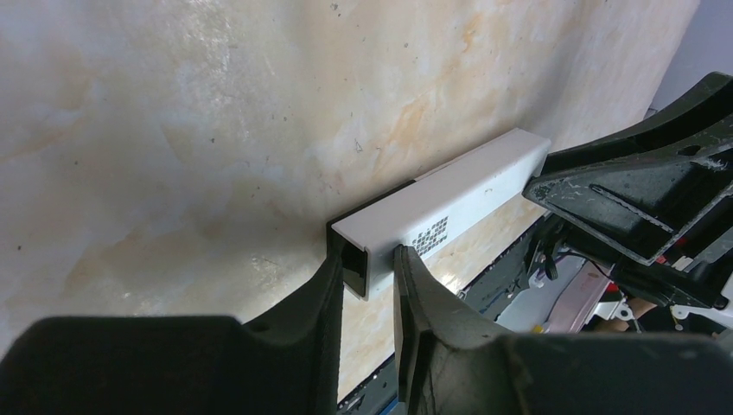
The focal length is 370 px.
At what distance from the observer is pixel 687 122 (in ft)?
0.693

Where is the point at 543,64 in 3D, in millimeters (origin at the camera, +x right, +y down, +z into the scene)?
(102, -86, 223)

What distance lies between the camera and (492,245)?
1.032 ft

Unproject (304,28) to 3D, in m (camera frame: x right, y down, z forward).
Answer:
(-0.019, -0.050, 0.103)

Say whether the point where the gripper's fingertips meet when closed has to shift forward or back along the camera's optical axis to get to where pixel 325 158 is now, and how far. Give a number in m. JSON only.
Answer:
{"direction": "back", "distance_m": 0.018}

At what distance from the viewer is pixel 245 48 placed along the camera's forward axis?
94 millimetres

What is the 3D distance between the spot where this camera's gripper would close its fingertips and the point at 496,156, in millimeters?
94

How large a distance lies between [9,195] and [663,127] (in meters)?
0.284

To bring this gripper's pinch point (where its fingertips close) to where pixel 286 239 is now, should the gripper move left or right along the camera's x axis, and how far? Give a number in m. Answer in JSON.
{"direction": "left", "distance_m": 0.031}

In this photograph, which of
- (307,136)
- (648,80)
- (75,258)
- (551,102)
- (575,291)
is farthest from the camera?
(575,291)

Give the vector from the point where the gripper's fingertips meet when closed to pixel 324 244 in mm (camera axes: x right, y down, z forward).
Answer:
(-20, -4, 5)

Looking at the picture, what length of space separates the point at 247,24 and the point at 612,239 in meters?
0.224

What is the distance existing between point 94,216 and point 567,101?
303 mm

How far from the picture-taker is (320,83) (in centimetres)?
11.5

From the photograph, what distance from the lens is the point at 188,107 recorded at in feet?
0.298

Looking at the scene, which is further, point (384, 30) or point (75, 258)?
point (384, 30)

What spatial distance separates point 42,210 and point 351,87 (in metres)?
0.088

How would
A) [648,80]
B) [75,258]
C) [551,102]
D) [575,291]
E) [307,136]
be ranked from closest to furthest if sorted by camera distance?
[75,258], [307,136], [551,102], [648,80], [575,291]

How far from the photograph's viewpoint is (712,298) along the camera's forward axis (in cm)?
34.6

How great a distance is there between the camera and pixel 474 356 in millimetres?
52

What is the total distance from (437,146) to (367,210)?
2.13 inches

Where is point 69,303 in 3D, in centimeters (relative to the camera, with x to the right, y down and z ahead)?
(-7.5, 2.4, 9.2)

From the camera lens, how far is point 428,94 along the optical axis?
0.514 feet

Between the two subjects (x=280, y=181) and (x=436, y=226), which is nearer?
(x=280, y=181)

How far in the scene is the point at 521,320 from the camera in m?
0.581

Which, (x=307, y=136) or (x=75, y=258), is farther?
(x=307, y=136)

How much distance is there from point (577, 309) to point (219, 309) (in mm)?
781
